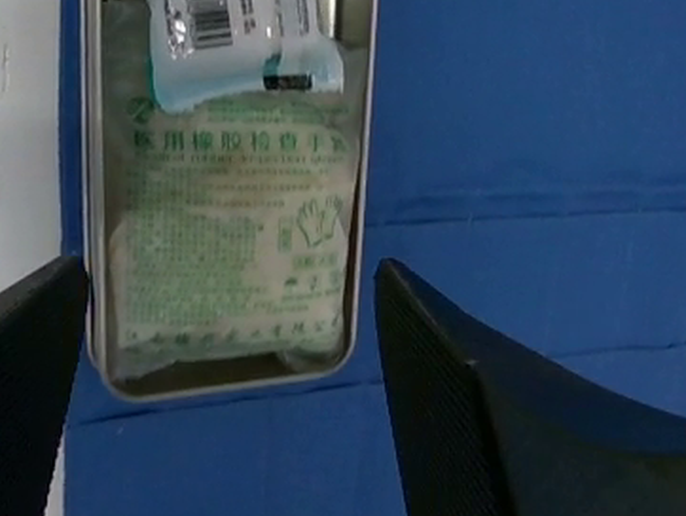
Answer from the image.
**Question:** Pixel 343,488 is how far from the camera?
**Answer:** about 31.8cm

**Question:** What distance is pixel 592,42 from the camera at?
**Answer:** about 30.3cm

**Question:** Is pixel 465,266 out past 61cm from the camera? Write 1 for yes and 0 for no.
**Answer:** 0

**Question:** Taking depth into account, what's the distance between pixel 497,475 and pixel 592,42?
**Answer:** about 26.3cm

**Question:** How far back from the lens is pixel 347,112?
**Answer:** about 23.4cm

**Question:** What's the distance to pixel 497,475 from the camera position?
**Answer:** about 7.8cm

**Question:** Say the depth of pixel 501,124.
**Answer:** about 29.6cm

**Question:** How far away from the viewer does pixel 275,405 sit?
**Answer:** about 29.1cm

